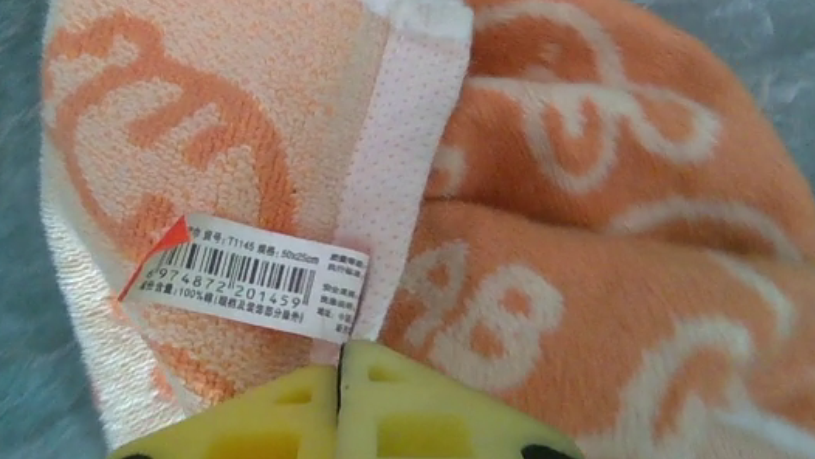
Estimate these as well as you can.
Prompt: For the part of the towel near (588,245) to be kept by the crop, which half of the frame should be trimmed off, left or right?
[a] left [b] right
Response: [a] left

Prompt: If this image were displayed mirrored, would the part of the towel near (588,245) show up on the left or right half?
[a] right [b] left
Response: [b] left

